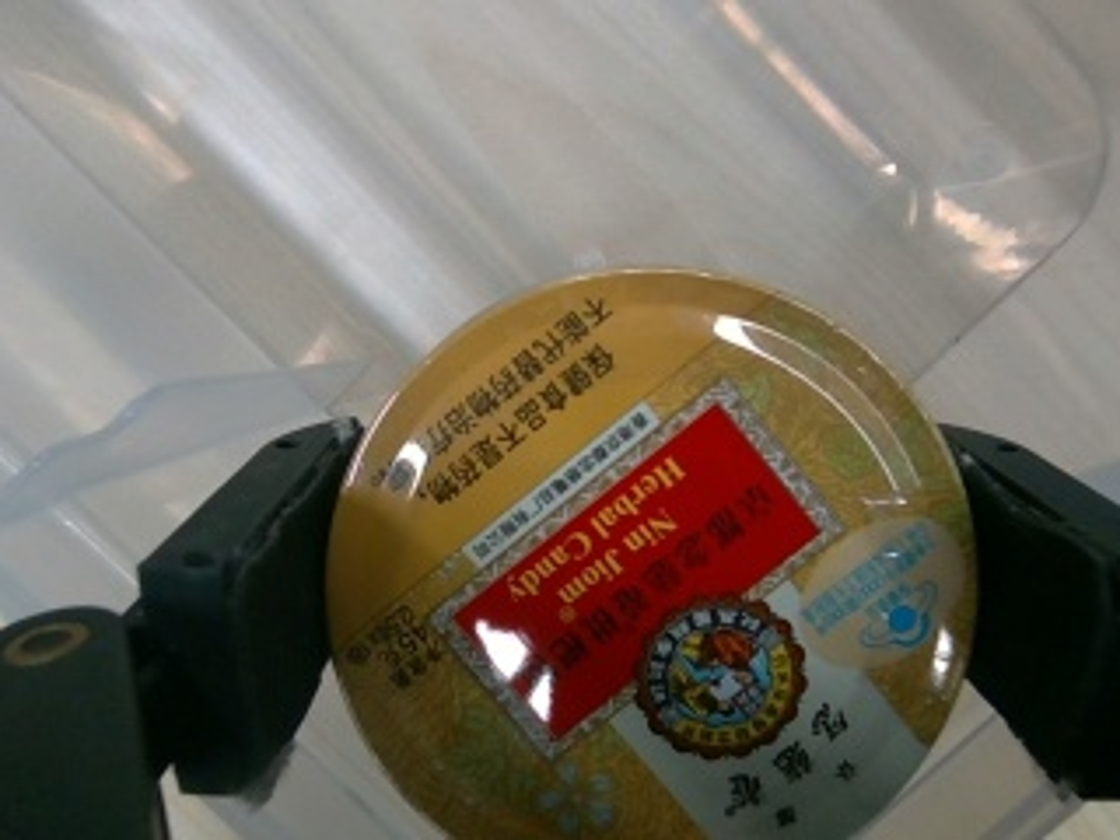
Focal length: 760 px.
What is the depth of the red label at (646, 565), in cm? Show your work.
Physical span ≈ 3.1 cm
Edge pixels: (502, 682), (769, 466)
Span in pixels = sqrt((769 - 502)^2 + (682 - 466)^2) = 343 px
Distance = focal length * physical span / span in pixels = 760 * 3.1 / 343 = 6.9 cm
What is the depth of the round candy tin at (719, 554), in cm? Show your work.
Physical span ≈ 5.9 cm
Edge pixels: (330, 554), (971, 554)
Span in pixels = 971 - 330 = 641 px
Distance = focal length * physical span / span in pixels = 760 * 5.9 / 641 = 7.0 cm
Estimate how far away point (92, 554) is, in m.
0.18
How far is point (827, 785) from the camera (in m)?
0.07
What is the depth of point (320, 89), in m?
0.17
